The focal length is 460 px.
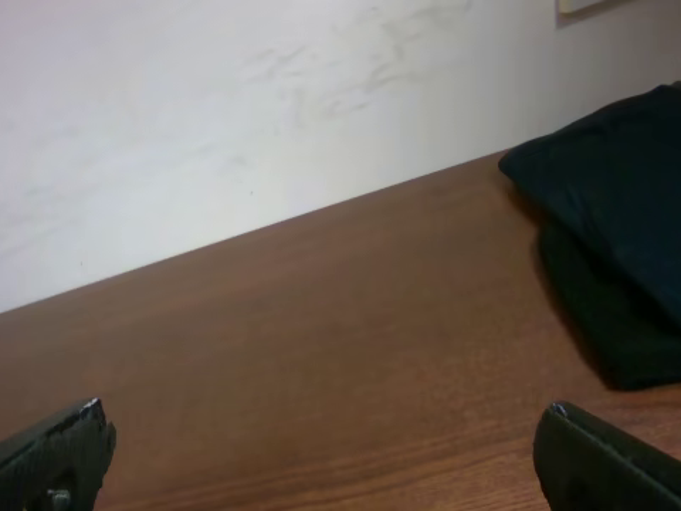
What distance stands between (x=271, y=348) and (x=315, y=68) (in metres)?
0.338

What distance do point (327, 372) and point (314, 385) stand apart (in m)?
0.015

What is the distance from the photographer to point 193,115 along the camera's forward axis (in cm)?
55.7

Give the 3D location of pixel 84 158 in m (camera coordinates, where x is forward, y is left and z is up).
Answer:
(0.566, 0.324, 0.123)

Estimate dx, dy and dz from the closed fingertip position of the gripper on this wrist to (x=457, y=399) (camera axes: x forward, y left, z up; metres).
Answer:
(0.211, -0.081, -0.060)

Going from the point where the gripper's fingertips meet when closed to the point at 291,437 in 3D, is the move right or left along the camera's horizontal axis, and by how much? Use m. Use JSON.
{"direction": "left", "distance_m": 0.030}

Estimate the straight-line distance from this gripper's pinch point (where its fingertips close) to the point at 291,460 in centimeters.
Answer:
23.1

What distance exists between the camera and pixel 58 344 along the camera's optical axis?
524 millimetres

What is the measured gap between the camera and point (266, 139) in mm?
581

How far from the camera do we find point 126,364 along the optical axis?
45.0cm

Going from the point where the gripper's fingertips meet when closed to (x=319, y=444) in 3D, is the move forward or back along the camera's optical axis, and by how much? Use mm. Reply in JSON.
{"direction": "forward", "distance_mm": 210}

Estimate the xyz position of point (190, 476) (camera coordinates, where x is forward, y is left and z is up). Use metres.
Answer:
(0.313, 0.103, -0.152)

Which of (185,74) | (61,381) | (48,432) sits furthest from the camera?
(185,74)

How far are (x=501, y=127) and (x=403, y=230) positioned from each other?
0.217 meters

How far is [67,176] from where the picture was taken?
574mm

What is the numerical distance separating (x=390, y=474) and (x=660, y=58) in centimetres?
61.9

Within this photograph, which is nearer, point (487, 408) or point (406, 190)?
point (487, 408)

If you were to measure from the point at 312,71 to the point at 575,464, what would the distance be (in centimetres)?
53.8

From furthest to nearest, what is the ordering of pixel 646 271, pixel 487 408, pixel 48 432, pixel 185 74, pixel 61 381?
pixel 185 74, pixel 61 381, pixel 646 271, pixel 487 408, pixel 48 432

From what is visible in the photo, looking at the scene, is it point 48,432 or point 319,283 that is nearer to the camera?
point 48,432

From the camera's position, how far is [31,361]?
51.1cm

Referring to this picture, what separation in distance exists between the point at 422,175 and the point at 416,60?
5.78 inches

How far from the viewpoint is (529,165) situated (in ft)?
1.628

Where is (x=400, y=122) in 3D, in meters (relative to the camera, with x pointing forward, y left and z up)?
(0.591, -0.077, 0.169)

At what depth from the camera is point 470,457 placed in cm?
26.8

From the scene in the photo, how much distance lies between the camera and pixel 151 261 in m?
0.644

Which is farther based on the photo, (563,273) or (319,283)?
(319,283)
